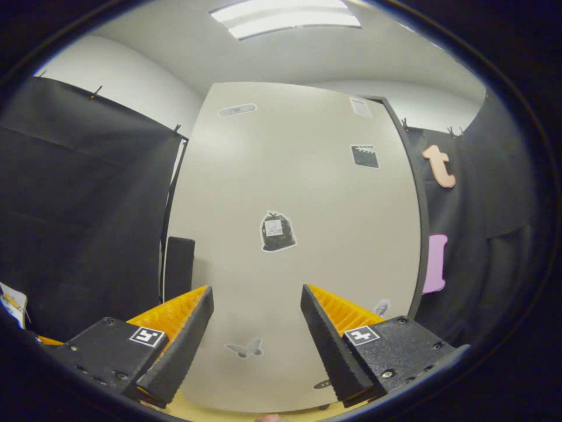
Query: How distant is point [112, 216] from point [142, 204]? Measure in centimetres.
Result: 12.2 cm
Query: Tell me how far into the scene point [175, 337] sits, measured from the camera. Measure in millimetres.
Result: 66 mm
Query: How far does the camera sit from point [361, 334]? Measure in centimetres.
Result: 6.8 cm
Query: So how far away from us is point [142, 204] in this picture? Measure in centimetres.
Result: 46.7 cm
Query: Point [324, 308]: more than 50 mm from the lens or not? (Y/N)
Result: Y
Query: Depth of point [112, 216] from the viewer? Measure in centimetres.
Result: 41.7 cm
